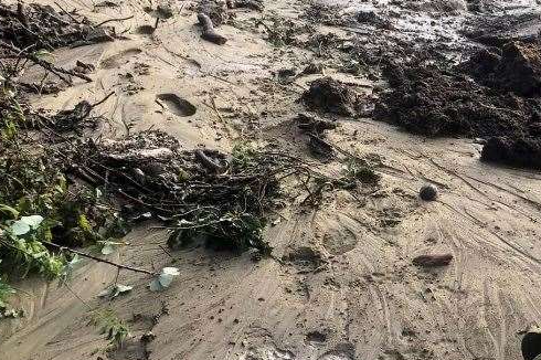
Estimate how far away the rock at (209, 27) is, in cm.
664.1
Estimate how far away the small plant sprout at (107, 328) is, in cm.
347.7
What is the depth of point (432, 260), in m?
4.035
